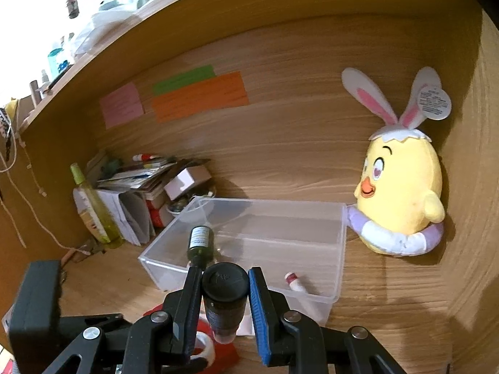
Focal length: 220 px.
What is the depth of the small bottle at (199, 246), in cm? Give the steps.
Physical span ≈ 3.9 cm
Endpoints: (188, 245), (213, 248)
Span in the image = √((213 − 188)² + (248 − 245)²) = 25 px
Distance from the camera = focal length × physical span ÷ span in the image = 220 × 3.9 ÷ 25 = 34.3 cm
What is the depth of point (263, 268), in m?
0.328
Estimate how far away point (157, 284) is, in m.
0.332
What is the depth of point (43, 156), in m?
0.415
